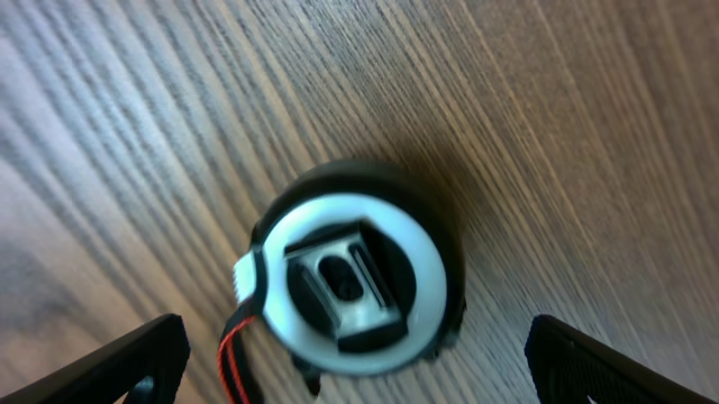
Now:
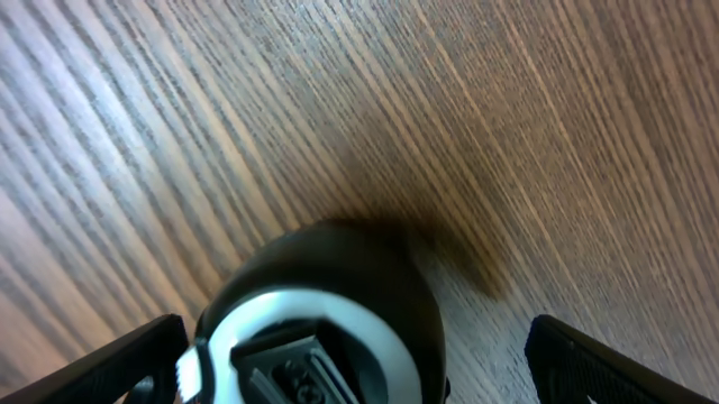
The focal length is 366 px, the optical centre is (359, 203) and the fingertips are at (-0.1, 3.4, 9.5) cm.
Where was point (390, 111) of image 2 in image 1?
[414, 58]
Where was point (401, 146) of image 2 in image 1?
[423, 90]
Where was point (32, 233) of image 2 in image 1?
[92, 173]
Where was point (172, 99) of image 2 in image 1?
[221, 48]
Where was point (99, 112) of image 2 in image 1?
[155, 61]
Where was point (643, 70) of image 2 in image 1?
[642, 18]
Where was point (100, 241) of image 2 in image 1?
[153, 180]
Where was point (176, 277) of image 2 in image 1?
[220, 213]
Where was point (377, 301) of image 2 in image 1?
[410, 206]
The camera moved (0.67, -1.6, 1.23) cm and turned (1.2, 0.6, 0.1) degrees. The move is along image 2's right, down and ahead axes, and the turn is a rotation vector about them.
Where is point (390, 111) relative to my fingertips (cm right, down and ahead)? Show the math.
Same point in image 1: (414, 58)
Lens distortion: small
With the camera's turn undone = (414, 58) rotated by (-1.2, -0.6, -0.1) degrees = (409, 67)
Disparity in y = 67 − 111 = -44 px
Pixels from centre = 67 − 203 = -136 px
Depth = (focal length × move down − pixels from centre × move ahead) / disparity = (366 × (-1.6) − (-136) × 1.23) / (-44) = (-585.6 − (-167.28)) / (-44) = -418.32 / (-44) = 9.5 cm
Right of the camera = (x − centre x) × depth / focal length = (390 − 359) × 9.5 / 366 = 0.8 cm
Down from the camera = (y − centre y) × depth / focal length = (111 − 203) × 9.5 / 366 = -2.4 cm
Offset = (right, down, depth) − fingertips = (0.8, -2.4, 9.5) − (-0.1, 3.4, 9.5) = (0.9, -5.8, 0.0) cm
Between the fingers? no
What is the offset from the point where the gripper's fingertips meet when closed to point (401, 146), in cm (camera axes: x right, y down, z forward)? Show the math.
Same point in image 1: (423, 90)
Lens distortion: small
With the camera's turn undone = (423, 90) rotated by (-1.2, -0.6, -0.1) degrees = (418, 98)
Disparity in y = 98 − 146 = -48 px
Pixels from centre = 98 − 203 = -105 px
Depth = (focal length × move down − pixels from centre × move ahead) / disparity = (366 × (-1.6) − (-105) × 1.23) / (-48) = (-585.6 − (-129.15)) / (-48) = -456.45 / (-48) = 9.5 cm
Right of the camera = (x − centre x) × depth / focal length = (401 − 359) × 9.5 / 366 = 1.1 cm
Down from the camera = (y − centre y) × depth / focal length = (146 − 203) × 9.5 / 366 = -1.5 cm
Offset = (right, down, depth) − fingertips = (1.1, -1.5, 9.5) − (-0.1, 3.4, 9.5) = (1.2, -4.9, 0.0) cm
Between the fingers? no
